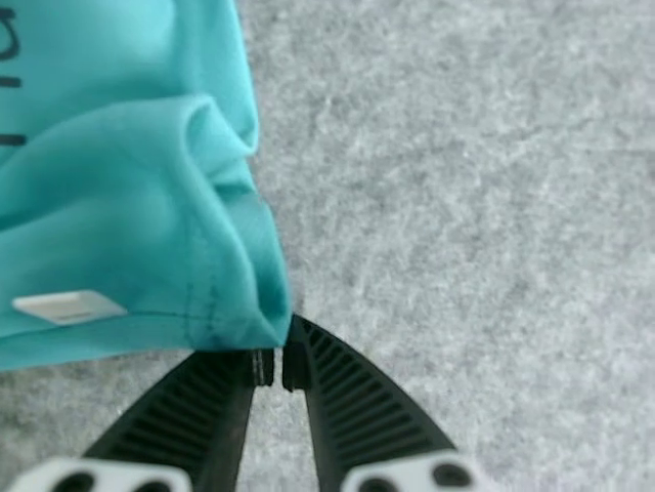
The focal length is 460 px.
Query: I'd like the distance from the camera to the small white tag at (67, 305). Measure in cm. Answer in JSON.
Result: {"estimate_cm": 12.7}
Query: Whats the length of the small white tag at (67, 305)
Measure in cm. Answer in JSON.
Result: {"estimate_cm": 2.5}
